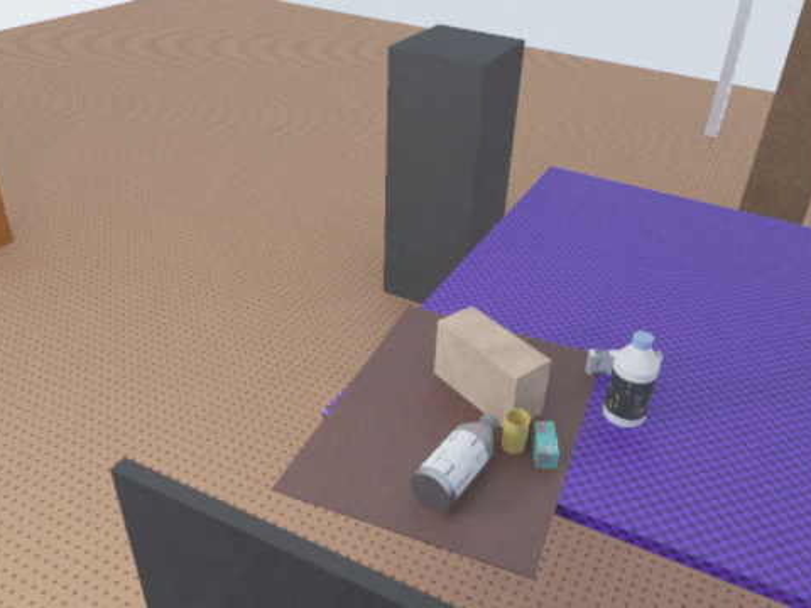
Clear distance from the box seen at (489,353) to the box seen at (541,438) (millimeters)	23
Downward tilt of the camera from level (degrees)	34
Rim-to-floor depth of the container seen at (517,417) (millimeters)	48
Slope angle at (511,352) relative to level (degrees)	0
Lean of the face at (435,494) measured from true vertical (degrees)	1
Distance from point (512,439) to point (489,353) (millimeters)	132
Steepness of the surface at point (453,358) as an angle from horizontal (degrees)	90
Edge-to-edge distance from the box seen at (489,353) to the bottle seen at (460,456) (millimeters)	28
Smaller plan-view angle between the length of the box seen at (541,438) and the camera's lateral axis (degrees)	88
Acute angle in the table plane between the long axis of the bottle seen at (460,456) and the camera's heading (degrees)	33
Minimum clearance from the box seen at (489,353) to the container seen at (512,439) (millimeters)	8
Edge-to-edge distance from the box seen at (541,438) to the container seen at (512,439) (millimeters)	12
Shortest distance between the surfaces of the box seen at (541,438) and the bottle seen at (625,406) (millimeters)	107
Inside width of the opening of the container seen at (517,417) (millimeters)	34
